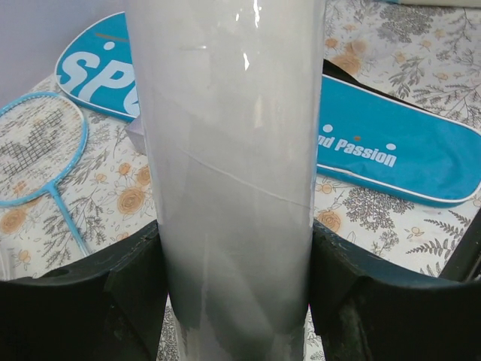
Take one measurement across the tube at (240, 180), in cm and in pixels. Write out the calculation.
Physical size: about 5.1 cm
Edges: (152, 180), (313, 180)
Size in the image = 313 - 152 = 161 px
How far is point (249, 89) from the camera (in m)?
0.07
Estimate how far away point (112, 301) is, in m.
0.07
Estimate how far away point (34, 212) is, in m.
0.41
